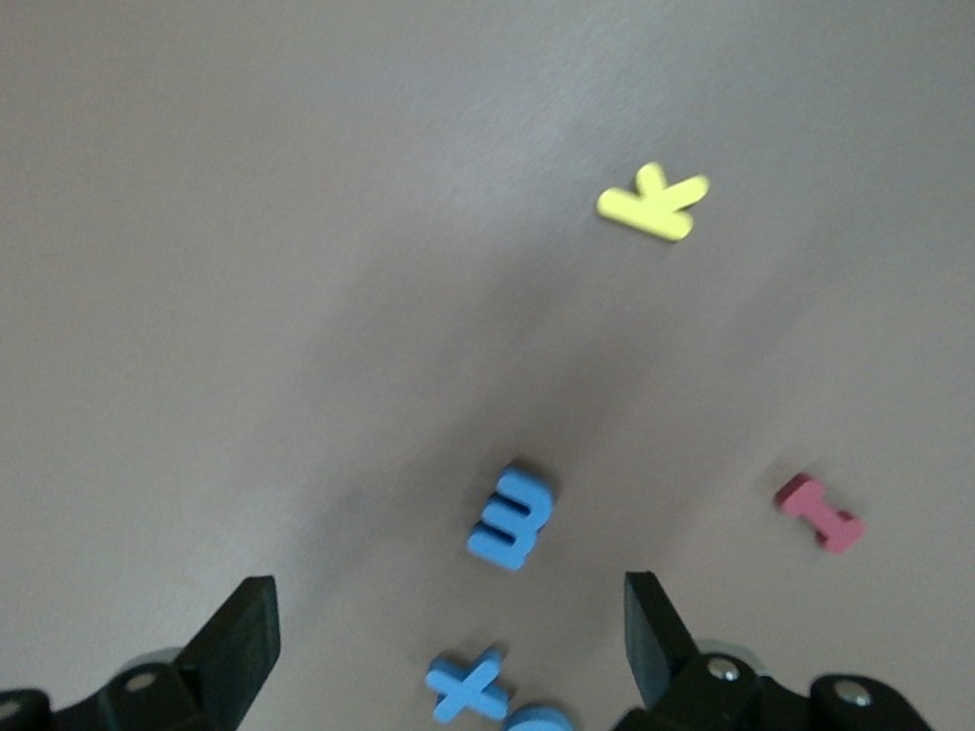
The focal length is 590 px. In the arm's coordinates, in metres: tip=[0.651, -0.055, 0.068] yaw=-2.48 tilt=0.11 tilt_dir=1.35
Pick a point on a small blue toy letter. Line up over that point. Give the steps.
Small blue toy letter: pixel (515, 513)
Spot straight below the gripper: (477, 485)
Gap right in the picture ≈ 0.015 m
Gap up in the picture ≈ -0.009 m
Picture right, in the arm's axes = (cos(yaw), sin(yaw)) = (cos(-2.48), sin(-2.48)) = (-0.789, -0.614)
Picture up, in the arm's axes = (-sin(yaw), cos(yaw)) = (0.614, -0.789)
Move = gap right · picture right + gap up · picture up = 0.015 · (-0.789, -0.614) + (-0.009) · (0.614, -0.789) = (-0.017, -0.002) m
Goal = tip + move = (0.651, -0.055) + (-0.017, -0.002) = (0.634, -0.057) m
Length of the move = √((-0.017)² + (-0.002)²) = 0.017 m
Lined up already (within 0.02 m)? 0.017 < 0.02, so yes
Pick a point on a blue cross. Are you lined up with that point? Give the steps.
Blue cross: pixel (473, 689)
Spot straight below the gripper: (477, 485)
Gap right in the picture ≈ -0.003 m
Gap up in the picture ≈ -0.089 m
Picture right, in the arm's axes = (cos(yaw), sin(yaw)) = (cos(-2.48), sin(-2.48)) = (-0.789, -0.614)
Picture up, in the arm's axes = (-sin(yaw), cos(yaw)) = (0.614, -0.789)
Move = gap right · picture right + gap up · picture up = -0.003 · (-0.789, -0.614) + (-0.089) · (0.614, -0.789) = (-0.052, 0.072) m
Goal = tip + move = (0.651, -0.055) + (-0.052, 0.072) = (0.599, 0.017) m
Length of the move = √((-0.052)² + 0.072²) = 0.089 m
Lined up (within 0.02 m)? 0.089 ≥ 0.02, so no
